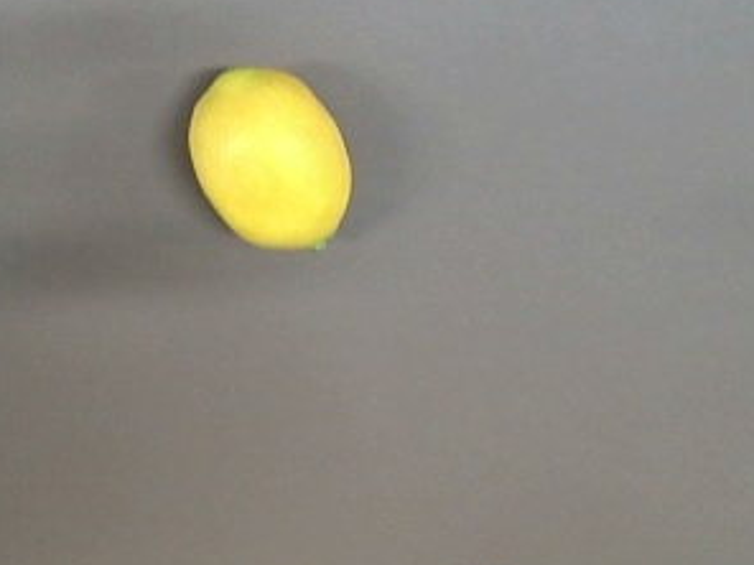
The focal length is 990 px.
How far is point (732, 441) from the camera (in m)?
0.491
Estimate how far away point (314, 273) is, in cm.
46.9
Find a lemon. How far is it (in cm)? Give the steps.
Position in the image: (266, 141)
Edge pixels: (270, 69), (270, 248)
Span in pixels = 248 − 69 = 179 px
Physical span ≈ 7.7 cm
Distance from the camera = focal length × physical span / span in pixels = 990 × 7.7 / 179 = 42.6 cm
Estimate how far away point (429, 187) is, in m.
0.455
